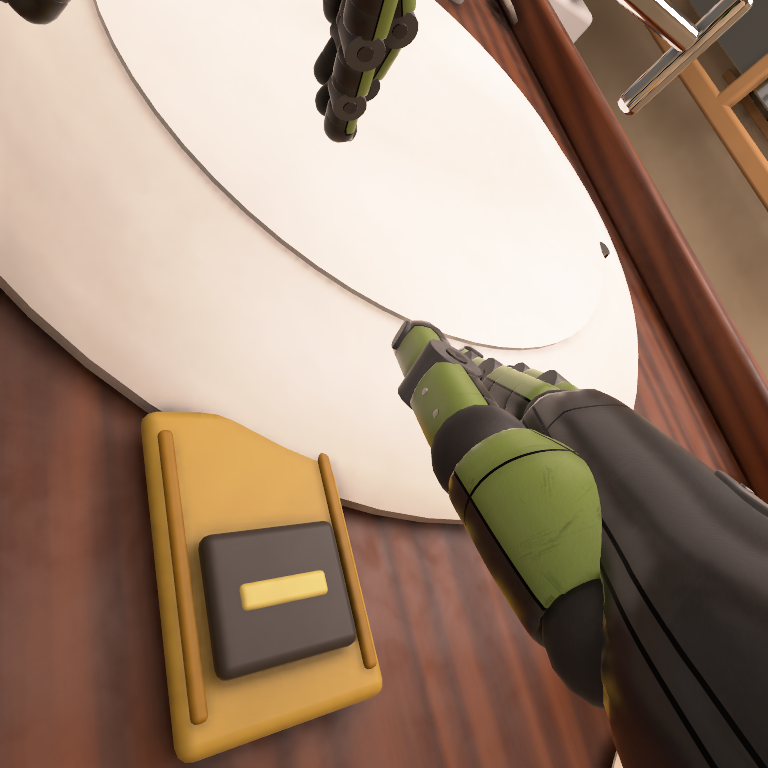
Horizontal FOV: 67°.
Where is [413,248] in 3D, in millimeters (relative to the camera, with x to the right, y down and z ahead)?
(24, -112, 484)

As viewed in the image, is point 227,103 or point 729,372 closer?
point 227,103

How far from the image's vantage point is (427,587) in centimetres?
41.7

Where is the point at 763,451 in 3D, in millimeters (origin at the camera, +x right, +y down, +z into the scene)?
(510, 91, 783)

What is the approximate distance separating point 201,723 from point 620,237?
3.043 ft

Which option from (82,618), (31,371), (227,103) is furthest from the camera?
(227,103)

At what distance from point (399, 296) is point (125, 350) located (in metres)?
0.198

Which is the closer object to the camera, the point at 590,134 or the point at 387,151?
the point at 387,151

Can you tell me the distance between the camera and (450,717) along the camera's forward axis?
37.9 centimetres

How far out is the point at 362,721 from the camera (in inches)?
13.58

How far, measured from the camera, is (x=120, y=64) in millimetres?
395

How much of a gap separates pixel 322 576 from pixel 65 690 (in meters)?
0.132

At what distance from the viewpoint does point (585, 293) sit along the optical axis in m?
0.632

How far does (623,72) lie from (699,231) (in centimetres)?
76.3

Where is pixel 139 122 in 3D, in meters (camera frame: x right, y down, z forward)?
(-0.162, -0.173, 0.385)

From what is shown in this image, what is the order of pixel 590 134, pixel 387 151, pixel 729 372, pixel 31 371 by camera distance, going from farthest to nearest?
pixel 590 134 > pixel 729 372 > pixel 387 151 > pixel 31 371

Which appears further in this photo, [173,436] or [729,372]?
[729,372]

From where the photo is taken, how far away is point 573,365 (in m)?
0.572

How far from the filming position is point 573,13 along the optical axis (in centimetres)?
174.6

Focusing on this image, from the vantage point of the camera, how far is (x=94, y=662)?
284 millimetres

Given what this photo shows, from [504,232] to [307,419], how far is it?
1.061ft

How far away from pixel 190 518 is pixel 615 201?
35.37 inches

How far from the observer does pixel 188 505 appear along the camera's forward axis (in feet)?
1.048
